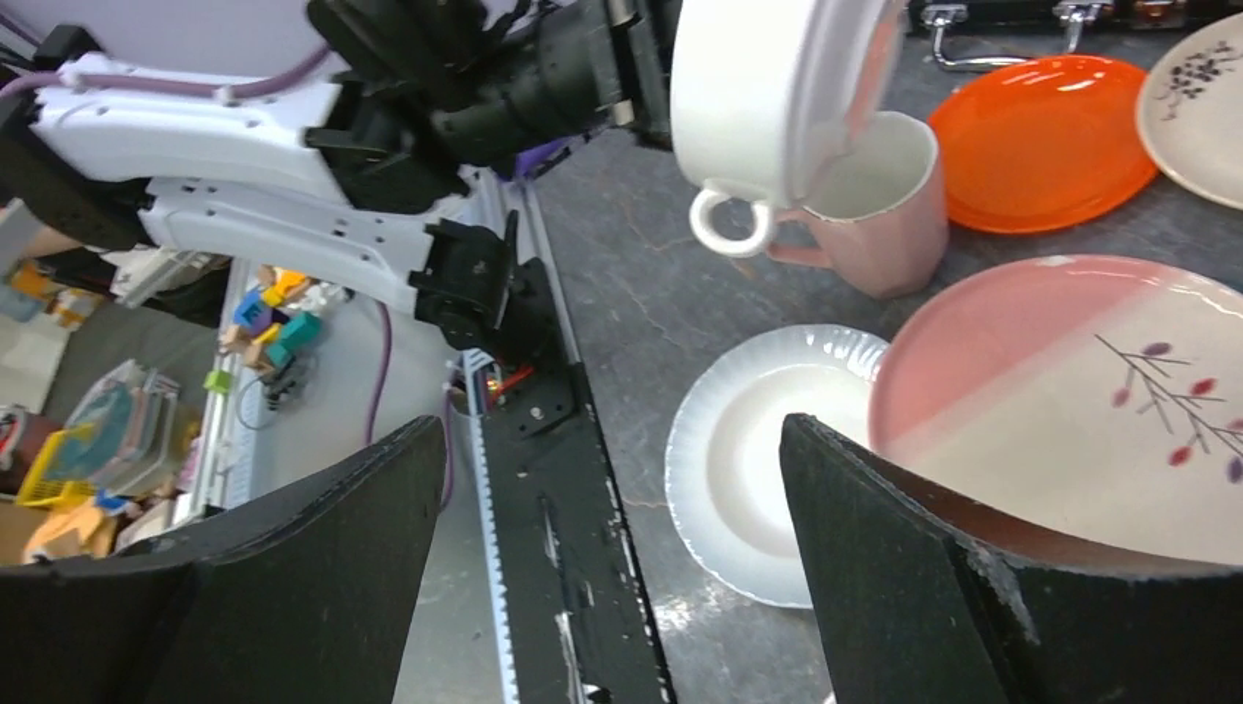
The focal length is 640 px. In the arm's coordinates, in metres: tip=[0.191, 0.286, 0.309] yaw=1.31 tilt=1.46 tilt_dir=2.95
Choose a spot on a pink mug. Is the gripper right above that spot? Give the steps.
Pink mug: pixel (874, 219)
Spot straight below the gripper: (863, 614)
Gap right in the image ≈ 0.064 m
Gap up in the image ≈ 0.190 m
Image right, in the arm's axes = (cos(yaw), sin(yaw)) = (cos(1.31), sin(1.31)) = (0.258, 0.966)
Image up, in the arm's axes = (-sin(yaw), cos(yaw)) = (-0.966, 0.258)
Move = gap right × image right + gap up × image up = 0.064 × (0.258, 0.966) + 0.190 × (-0.966, 0.258) = (-0.167, 0.111) m
New position = tip + move = (0.191, 0.286) + (-0.167, 0.111) = (0.024, 0.397) m
Distance to move = √((-0.167)² + 0.111²) = 0.201 m
Lined up (within 0.02 m)? 0.201 ≥ 0.02, so no
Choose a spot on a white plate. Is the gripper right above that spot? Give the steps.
White plate: pixel (801, 370)
Spot straight below the gripper: (863, 614)
Gap right in the image ≈ -0.007 m
Gap up in the image ≈ 0.153 m
Image right, in the arm's axes = (cos(yaw), sin(yaw)) = (cos(1.31), sin(1.31)) = (0.258, 0.966)
Image up, in the arm's axes = (-sin(yaw), cos(yaw)) = (-0.966, 0.258)
Move = gap right × image right + gap up × image up = -0.007 × (0.258, 0.966) + 0.153 × (-0.966, 0.258) = (-0.150, 0.033) m
New position = tip + move = (0.191, 0.286) + (-0.150, 0.033) = (0.041, 0.319) m
Distance to move = √((-0.150)² + 0.033²) = 0.154 m
Lined up (within 0.02 m)? 0.154 ≥ 0.02, so no
